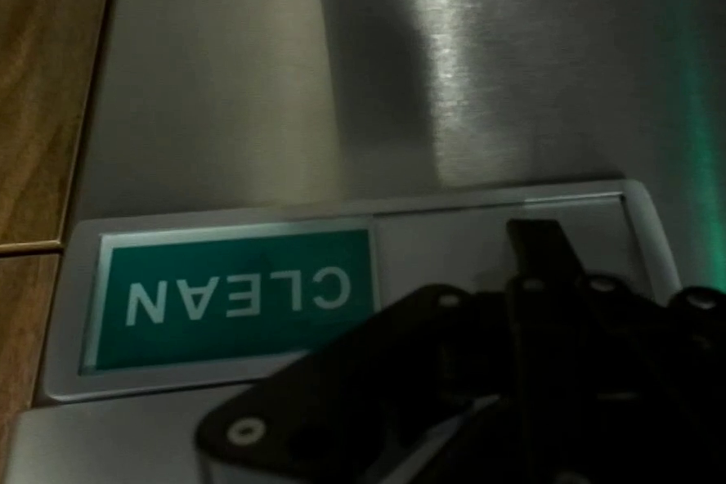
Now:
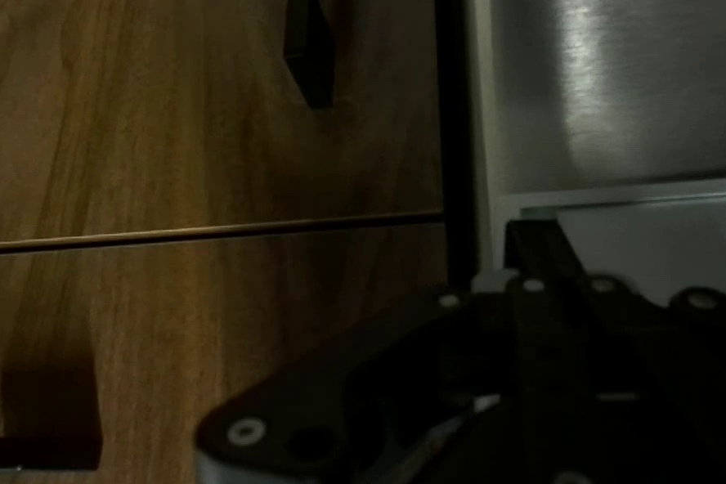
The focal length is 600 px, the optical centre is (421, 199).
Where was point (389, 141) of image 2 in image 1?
[15, 166]
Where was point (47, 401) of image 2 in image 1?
out of view
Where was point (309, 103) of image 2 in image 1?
out of view
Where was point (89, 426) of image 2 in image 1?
out of view
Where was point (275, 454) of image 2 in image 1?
on the gripper
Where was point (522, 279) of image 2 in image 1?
on the gripper
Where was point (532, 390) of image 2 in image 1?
on the gripper
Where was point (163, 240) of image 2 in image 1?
out of view
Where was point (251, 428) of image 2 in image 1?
on the gripper
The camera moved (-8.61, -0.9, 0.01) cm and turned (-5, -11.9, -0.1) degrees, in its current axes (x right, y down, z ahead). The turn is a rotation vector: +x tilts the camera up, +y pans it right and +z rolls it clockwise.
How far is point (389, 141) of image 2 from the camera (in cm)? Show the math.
In image 1: (15, 166)
Lens distortion: small
Corrected for the turn = (15, 166) rotated by (5, 11.9, 0.1) degrees = (174, 119)
Disparity in x = 174 − 389 = -215 px
Pixels from centre = 174 − 421 = -247 px
Depth = (focal length × move right − pixels from centre × move ahead) ÷ disparity = (600 × (-8.61) − (-247) × 0.01) ÷ (-215) = (-5166 − (-2.47)) ÷ (-215) = -5163.53 ÷ (-215) = 24.0 cm
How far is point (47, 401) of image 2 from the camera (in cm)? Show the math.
In image 1: out of view, so can't triangulate
Depth by eye ≈ 21.4 cm
